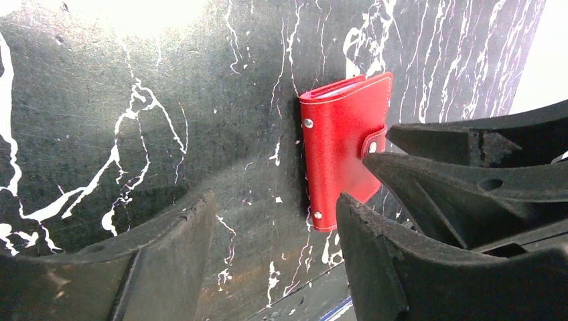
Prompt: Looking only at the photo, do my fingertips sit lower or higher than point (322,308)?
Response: Higher.

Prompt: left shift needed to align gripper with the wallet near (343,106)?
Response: No.

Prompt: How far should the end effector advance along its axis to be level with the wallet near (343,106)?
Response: 63 mm.

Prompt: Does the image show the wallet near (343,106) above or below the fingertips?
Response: Above.

